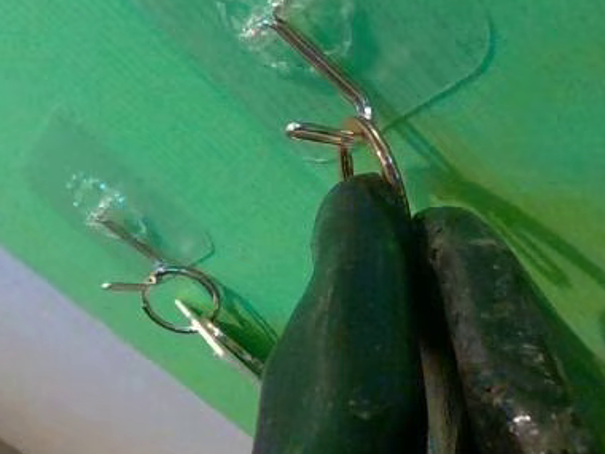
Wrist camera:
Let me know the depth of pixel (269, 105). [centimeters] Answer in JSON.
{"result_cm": 11.6}
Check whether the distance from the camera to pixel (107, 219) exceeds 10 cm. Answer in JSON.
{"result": true}
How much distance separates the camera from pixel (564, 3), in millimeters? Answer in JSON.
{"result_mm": 80}
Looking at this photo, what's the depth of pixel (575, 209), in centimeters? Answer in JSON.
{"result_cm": 10.0}
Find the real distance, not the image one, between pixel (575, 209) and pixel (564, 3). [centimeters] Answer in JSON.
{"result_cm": 3.4}
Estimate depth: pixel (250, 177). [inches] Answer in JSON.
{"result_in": 5.4}
